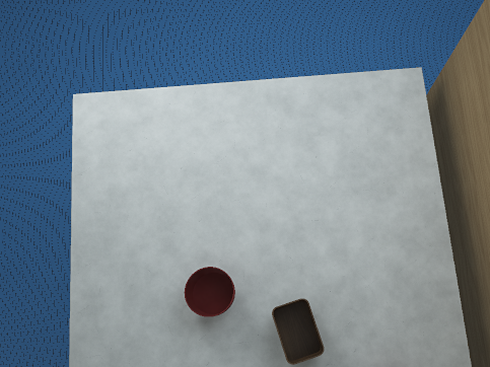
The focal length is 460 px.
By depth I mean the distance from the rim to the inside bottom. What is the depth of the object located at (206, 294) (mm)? 66
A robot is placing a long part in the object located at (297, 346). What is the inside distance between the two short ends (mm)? 135
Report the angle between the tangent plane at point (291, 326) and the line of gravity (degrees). 90
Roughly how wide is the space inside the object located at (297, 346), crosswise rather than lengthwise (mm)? 88
